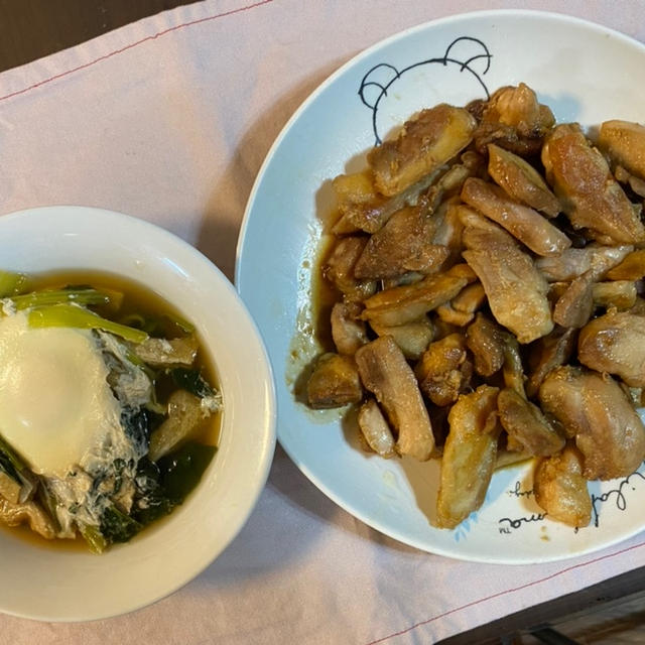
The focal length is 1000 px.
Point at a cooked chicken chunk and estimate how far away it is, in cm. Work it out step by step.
Location: (468, 456)
Edge pixels: (452, 527), (484, 385)
Size in pixels = sqrt((484 - 452)**2 + (527 - 385)**2) = 146 px
Actual size ~ 6.3 cm
Depth = focal length * actual size / size in pixels = 1000 * 6.3 / 146 = 43.2 cm
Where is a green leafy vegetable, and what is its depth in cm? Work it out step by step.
Location: (81, 320)
Edge pixels: (29, 311), (147, 335)
Size in pixels = sqrt((147 - 29)**2 + (335 - 311)**2) = 120 px
Actual size ~ 4.6 cm
Depth = focal length * actual size / size in pixels = 1000 * 4.6 / 120 = 38.3 cm
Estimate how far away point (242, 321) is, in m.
0.377
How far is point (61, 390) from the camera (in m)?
0.373
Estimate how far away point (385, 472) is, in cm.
45.4
